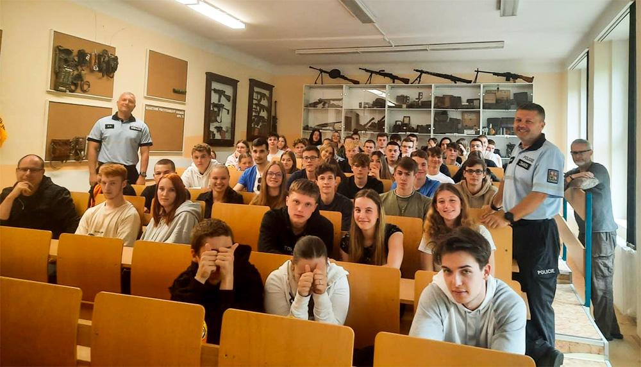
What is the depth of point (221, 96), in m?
7.703
